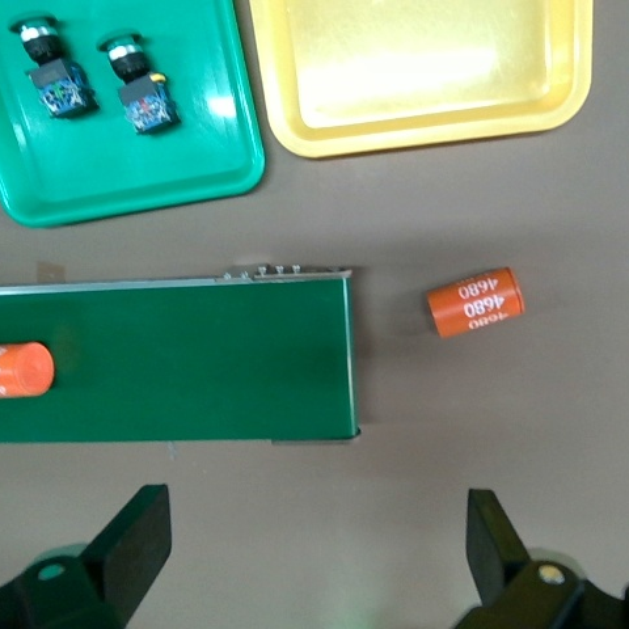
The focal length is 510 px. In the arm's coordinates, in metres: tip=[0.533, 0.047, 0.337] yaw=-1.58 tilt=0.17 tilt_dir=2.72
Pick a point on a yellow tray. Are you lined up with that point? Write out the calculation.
Yellow tray: at (363, 75)
Spot straight below the gripper: (365, 285)
Gap right in the image ~ -0.002 m
Gap up in the image ~ 0.187 m
Image right, in the arm's axes = (cos(yaw), sin(yaw)) = (cos(-1.58), sin(-1.58)) = (-0.009, -1.000)
Image up, in the arm's axes = (-sin(yaw), cos(yaw)) = (1.000, -0.009)
Move = gap right * image right + gap up * image up = -0.002 * (-0.009, -1.000) + 0.187 * (1.000, -0.009) = (0.187, 0.000) m
Goal = tip + move = (0.533, 0.047) + (0.187, 0.000) = (0.720, 0.047) m
Distance to move = sqrt(0.187**2 + 0.000**2) = 0.187 m
Lined up (within 0.02 m)? 0.187 >= 0.02, so no
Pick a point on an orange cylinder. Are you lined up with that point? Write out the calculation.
Orange cylinder: at (468, 304)
Spot straight below the gripper: (365, 285)
Gap right in the image ~ 0.092 m
Gap up in the image ~ -0.008 m
Image right, in the arm's axes = (cos(yaw), sin(yaw)) = (cos(-1.58), sin(-1.58)) = (-0.009, -1.000)
Image up, in the arm's axes = (-sin(yaw), cos(yaw)) = (1.000, -0.009)
Move = gap right * image right + gap up * image up = 0.092 * (-0.009, -1.000) + (-0.008) * (1.000, -0.009) = (-0.009, -0.092) m
Goal = tip + move = (0.533, 0.047) + (-0.009, -0.092) = (0.524, -0.045) m
Distance to move = sqrt((-0.009)**2 + (-0.092)**2) = 0.092 m
Lined up (within 0.02 m)? 0.092 >= 0.02, so no
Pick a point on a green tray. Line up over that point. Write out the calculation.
Green tray: at (79, 169)
Spot straight below the gripper: (365, 285)
Gap right in the image ~ -0.270 m
Gap up in the image ~ 0.112 m
Image right, in the arm's axes = (cos(yaw), sin(yaw)) = (cos(-1.58), sin(-1.58)) = (-0.009, -1.000)
Image up, in the arm's axes = (-sin(yaw), cos(yaw)) = (1.000, -0.009)
Move = gap right * image right + gap up * image up = -0.270 * (-0.009, -1.000) + 0.112 * (1.000, -0.009) = (0.114, 0.269) m
Goal = tip + move = (0.533, 0.047) + (0.114, 0.269) = (0.647, 0.316) m
Distance to move = sqrt(0.114**2 + 0.269**2) = 0.292 m
Lined up before moving (within 0.02 m)? 0.292 >= 0.02, so no
